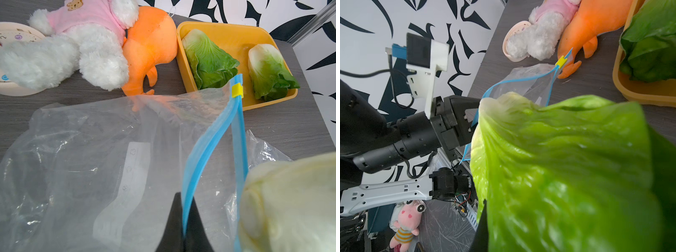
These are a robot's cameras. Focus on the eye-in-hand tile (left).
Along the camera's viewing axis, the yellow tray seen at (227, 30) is 15.6 inches out.
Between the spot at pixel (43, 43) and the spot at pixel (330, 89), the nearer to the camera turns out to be the spot at pixel (43, 43).
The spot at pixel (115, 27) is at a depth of 10.6 inches.
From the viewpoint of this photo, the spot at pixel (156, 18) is 11.2 inches away.
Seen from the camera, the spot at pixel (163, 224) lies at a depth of 10.5 inches.
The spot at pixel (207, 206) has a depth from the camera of 11.8 inches.
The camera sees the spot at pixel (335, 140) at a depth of 19.4 inches.
